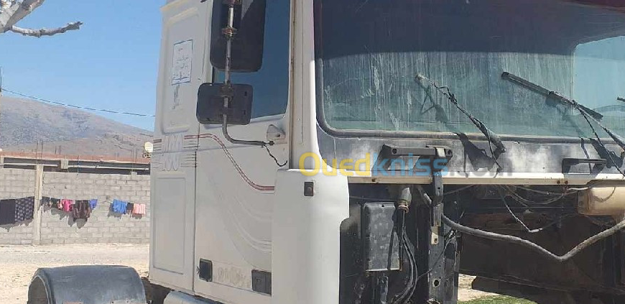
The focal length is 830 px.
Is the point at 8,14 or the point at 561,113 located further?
the point at 8,14

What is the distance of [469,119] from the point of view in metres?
3.55

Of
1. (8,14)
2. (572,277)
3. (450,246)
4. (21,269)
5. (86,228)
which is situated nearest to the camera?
(450,246)

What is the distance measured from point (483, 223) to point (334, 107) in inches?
43.9

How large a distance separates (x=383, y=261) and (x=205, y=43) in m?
1.73

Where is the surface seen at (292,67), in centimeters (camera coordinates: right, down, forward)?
(-8, -34, 342)

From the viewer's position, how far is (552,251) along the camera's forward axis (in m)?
4.34

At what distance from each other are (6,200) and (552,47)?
24692mm

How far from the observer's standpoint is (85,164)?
29886mm

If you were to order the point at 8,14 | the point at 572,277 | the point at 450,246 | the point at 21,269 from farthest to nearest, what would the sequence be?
the point at 21,269, the point at 8,14, the point at 572,277, the point at 450,246

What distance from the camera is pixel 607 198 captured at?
367 cm

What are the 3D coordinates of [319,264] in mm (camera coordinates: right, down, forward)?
(27, 415, 3071)

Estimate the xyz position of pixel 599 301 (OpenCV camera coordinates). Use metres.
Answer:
(1.62, 0.85, 4.54)

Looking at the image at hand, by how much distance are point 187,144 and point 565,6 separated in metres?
2.10

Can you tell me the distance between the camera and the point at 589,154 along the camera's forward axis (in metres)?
3.74

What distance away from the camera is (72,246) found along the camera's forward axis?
27.2 metres

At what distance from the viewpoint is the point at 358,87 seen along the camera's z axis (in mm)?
3401

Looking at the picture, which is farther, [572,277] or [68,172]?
[68,172]

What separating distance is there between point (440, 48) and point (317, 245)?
1.09 m

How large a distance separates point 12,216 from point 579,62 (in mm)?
24645

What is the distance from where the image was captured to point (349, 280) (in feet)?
10.5

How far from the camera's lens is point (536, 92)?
3.74 m

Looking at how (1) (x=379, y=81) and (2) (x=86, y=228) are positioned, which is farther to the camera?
(2) (x=86, y=228)
